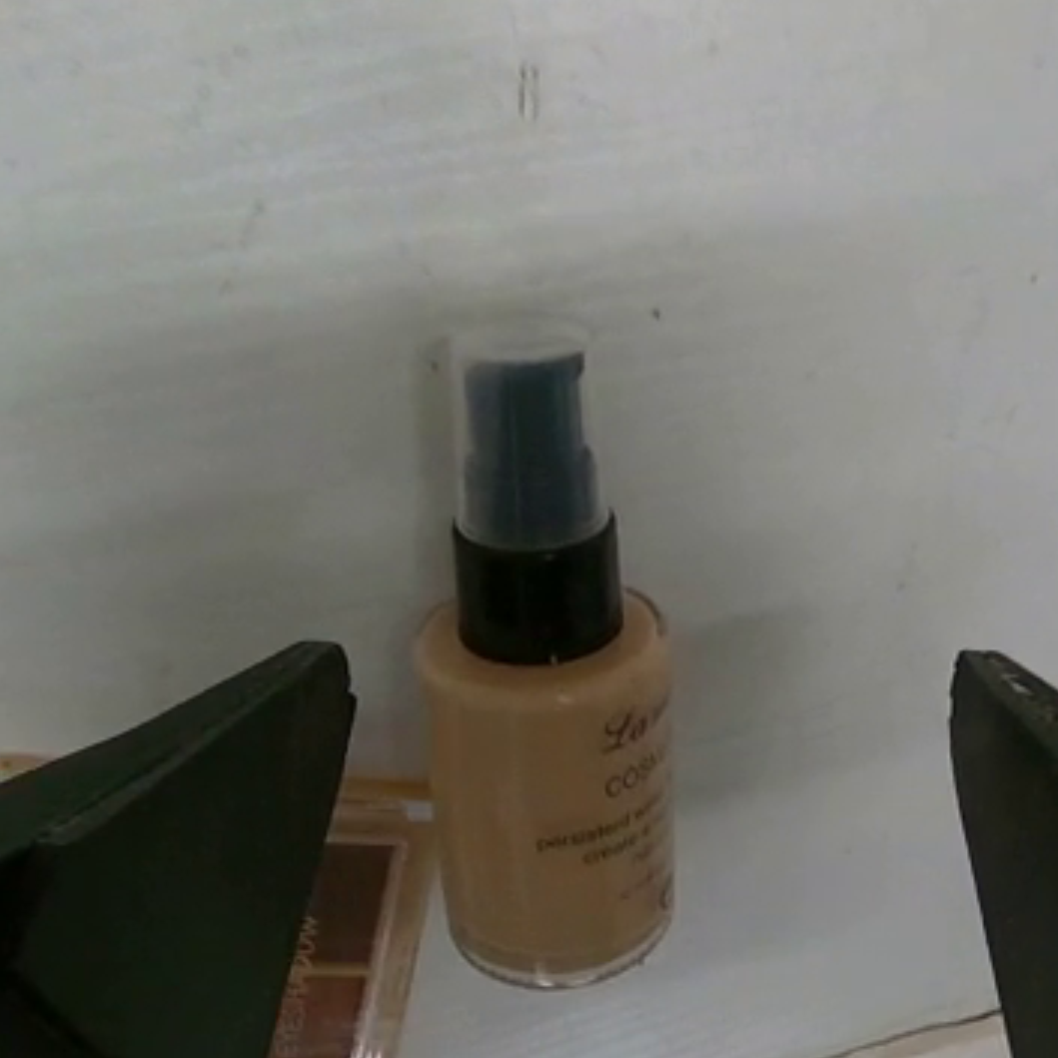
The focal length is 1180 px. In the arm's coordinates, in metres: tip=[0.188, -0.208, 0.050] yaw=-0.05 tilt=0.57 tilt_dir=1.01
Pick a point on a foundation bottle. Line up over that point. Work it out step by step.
Foundation bottle: pixel (543, 663)
Spot straight below the gripper: (621, 636)
Gap right in the image ≈ -0.011 m
Gap up in the image ≈ -0.003 m
Image right, in the arm's axes = (cos(yaw), sin(yaw)) = (cos(-0.05), sin(-0.05)) = (0.999, -0.050)
Image up, in the arm's axes = (-sin(yaw), cos(yaw)) = (0.050, 0.999)
Move = gap right × image right + gap up × image up = -0.011 × (0.999, -0.050) + (-0.003) × (0.050, 0.999) = (-0.011, -0.002) m
Target = tip + move = (0.188, -0.208) + (-0.011, -0.002) = (0.177, -0.210) m
Length of the move = √((-0.011)² + (-0.002)²) = 0.011 m
Lined up before moving (within 0.02 m)? 0.011 < 0.02, so yes
